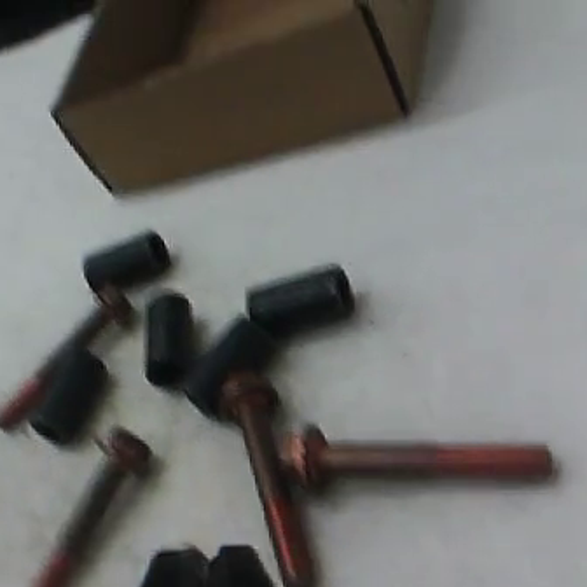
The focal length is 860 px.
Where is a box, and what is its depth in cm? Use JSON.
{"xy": [182, 88], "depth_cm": 33.7}
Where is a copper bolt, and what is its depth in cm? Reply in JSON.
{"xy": [248, 400], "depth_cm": 27.0}
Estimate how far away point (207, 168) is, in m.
0.372
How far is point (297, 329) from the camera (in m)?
0.287
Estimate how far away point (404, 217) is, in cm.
30.3
